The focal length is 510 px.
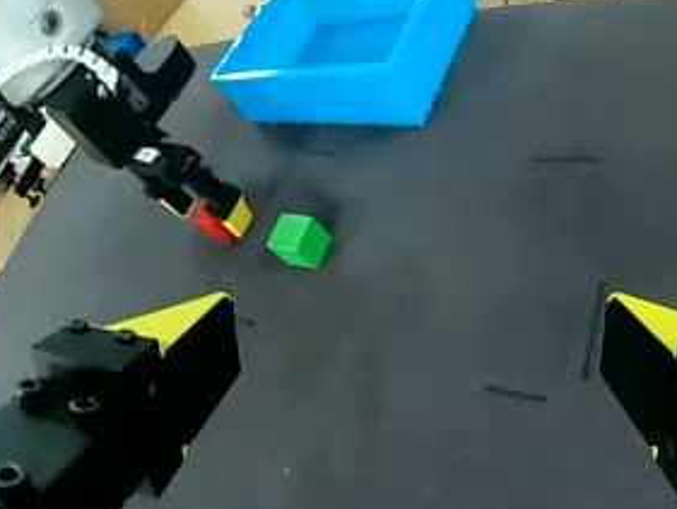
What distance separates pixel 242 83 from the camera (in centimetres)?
45.8

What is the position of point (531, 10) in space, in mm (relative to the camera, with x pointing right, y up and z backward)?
(172, 218, -400)

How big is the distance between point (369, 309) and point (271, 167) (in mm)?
197

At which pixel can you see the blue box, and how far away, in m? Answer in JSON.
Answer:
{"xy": [352, 42], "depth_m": 0.514}

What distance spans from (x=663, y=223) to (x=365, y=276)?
0.200 m

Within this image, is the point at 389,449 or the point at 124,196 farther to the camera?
the point at 124,196

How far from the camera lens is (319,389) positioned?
334 millimetres

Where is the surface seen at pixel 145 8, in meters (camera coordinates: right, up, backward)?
(-1.356, 1.517, -2.948)

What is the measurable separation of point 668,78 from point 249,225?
36.2 cm

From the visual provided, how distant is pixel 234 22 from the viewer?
2.436m

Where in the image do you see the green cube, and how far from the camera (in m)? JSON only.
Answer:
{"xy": [297, 244], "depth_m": 0.367}

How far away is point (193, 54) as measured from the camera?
0.718 metres

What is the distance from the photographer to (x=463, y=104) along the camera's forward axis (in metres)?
0.388

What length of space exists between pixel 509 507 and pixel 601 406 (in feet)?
0.236

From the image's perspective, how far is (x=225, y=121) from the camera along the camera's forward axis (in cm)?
56.2

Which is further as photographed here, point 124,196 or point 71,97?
point 124,196

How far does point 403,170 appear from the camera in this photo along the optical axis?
1.275 ft

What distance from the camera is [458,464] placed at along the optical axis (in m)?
0.262

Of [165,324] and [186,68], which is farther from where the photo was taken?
[186,68]
